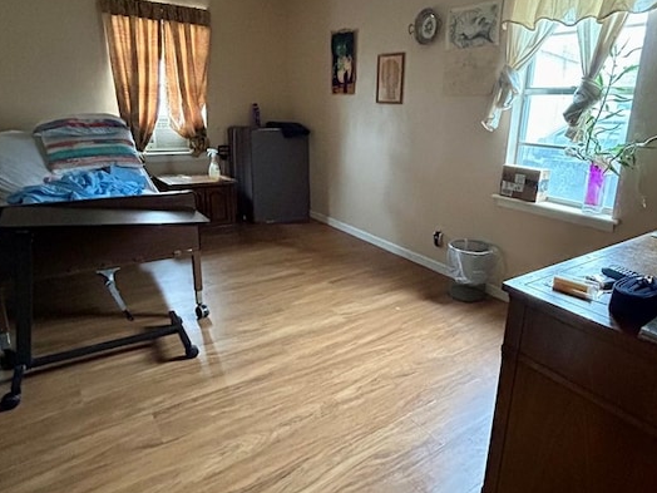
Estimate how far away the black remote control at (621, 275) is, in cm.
118.2
